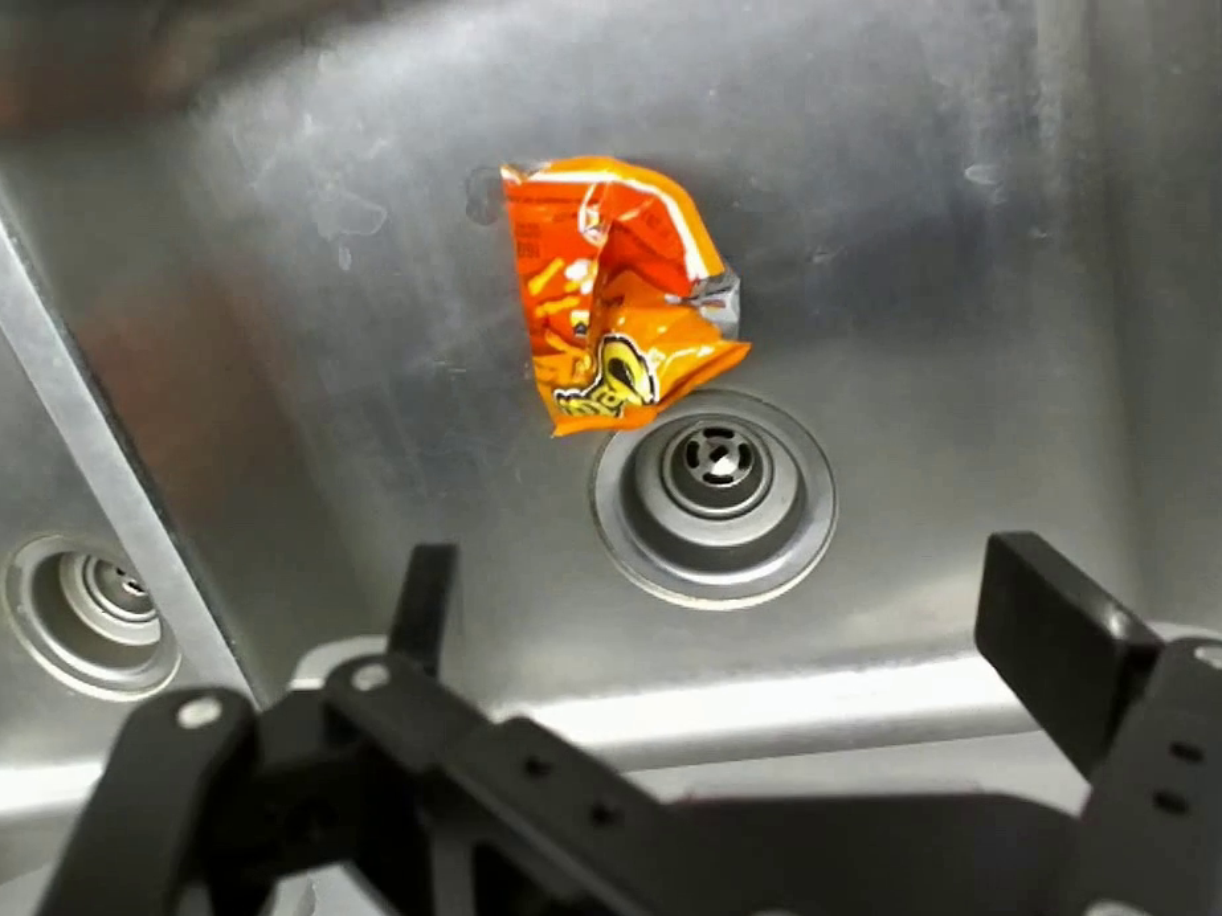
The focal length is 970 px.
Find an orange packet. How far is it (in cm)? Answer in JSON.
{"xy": [596, 298], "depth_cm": 38.2}
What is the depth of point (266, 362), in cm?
45.1
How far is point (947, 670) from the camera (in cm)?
46.3
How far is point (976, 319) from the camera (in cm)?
39.3
